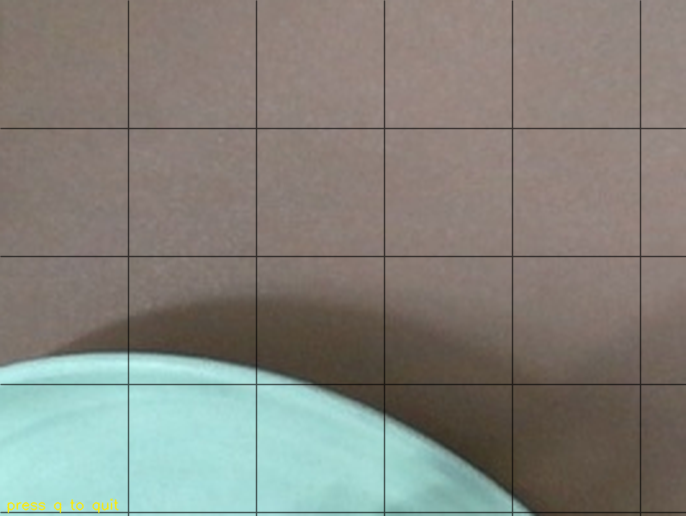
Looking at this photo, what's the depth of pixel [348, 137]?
approximately 183 mm
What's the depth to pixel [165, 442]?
approximately 196 mm
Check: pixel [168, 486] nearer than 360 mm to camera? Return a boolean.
true
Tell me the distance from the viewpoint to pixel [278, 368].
approximately 194 mm
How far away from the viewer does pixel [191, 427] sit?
approximately 193 mm
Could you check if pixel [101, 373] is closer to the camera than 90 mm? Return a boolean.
false
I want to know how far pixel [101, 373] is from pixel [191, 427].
approximately 25 mm
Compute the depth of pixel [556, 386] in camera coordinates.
approximately 179 mm
